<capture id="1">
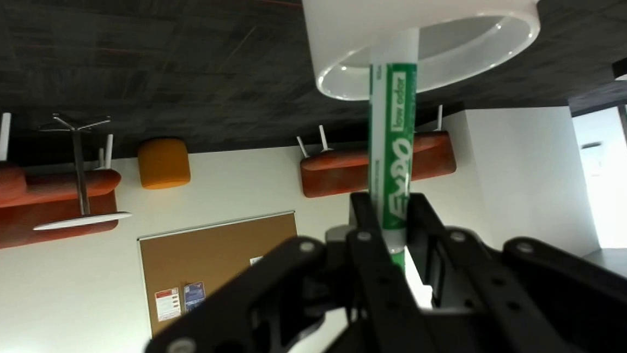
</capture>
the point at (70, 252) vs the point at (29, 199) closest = The point at (29, 199)
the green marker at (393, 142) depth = 0.5 feet
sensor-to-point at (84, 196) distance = 9.8 feet
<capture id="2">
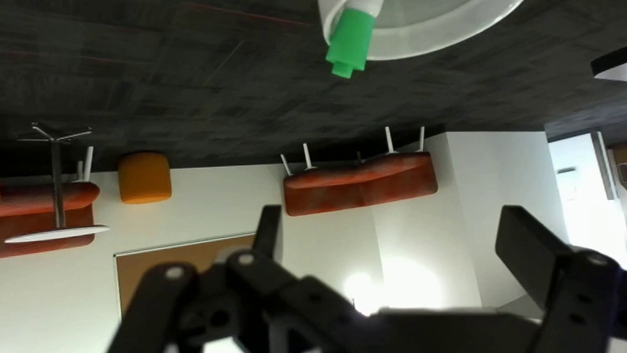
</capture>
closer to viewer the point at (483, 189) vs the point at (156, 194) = The point at (156, 194)
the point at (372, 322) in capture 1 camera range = 0.3 feet
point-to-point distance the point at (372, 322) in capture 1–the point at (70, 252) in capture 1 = 13.7 feet
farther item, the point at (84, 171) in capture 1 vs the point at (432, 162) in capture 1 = The point at (432, 162) in capture 1
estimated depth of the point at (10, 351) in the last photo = 10.6 feet
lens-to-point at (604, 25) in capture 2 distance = 7.8 feet
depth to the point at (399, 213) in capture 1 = 0.5 feet
